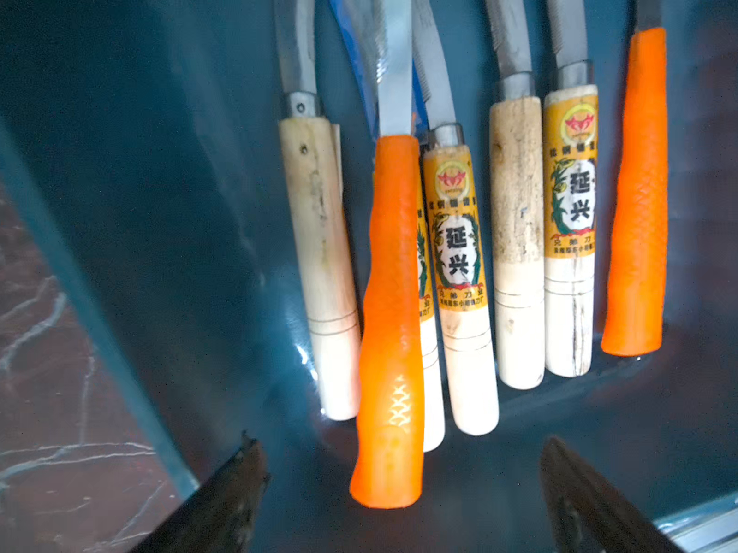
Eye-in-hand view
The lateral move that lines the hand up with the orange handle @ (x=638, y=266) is 11.9 cm right.
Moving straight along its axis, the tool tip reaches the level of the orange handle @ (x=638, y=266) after 8.0 cm.
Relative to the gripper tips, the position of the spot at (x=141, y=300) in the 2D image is higher.
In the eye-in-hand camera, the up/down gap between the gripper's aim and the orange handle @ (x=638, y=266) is 2.1 cm up.
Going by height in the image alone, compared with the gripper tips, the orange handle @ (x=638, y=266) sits higher.
